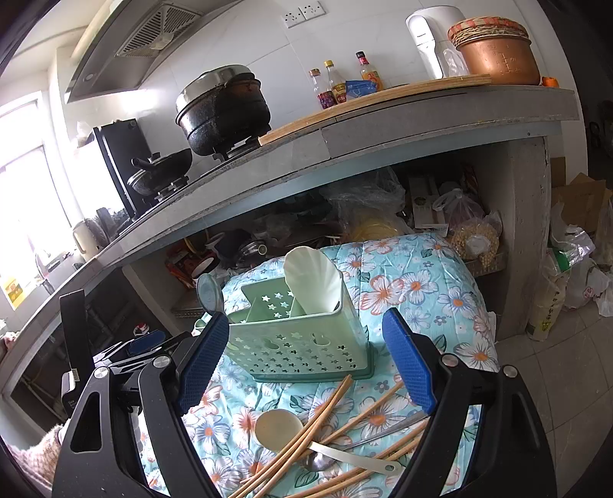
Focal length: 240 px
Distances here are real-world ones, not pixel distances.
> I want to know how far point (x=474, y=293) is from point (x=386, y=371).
19.4 centimetres
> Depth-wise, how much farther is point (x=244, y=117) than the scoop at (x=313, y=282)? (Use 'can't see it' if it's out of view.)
29.7 centimetres
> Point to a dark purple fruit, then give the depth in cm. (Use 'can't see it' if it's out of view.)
can't see it
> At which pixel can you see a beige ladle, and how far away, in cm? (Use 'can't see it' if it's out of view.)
(x=278, y=426), 22.4 centimetres
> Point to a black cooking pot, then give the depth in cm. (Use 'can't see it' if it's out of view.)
(x=222, y=112), 51.3 centimetres
